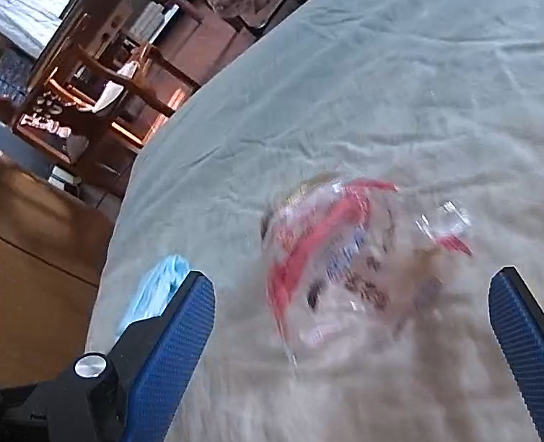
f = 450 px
**Question:** How far is the spot at pixel column 60, row 153 from me, looking through this camera? A rough figure will do.
**Answer:** 1453 mm

**Question:** Find the depth of the spot at pixel column 415, row 267. A rough figure will do.
**Answer:** 158 mm

**Question:** Estimate depth: the spot at pixel column 414, row 72. A rough figure will do.
**Answer:** 202 mm

**Question:** What's the distance from my viewpoint to the spot at pixel column 366, row 293? A rough figure will do.
**Answer:** 171 mm

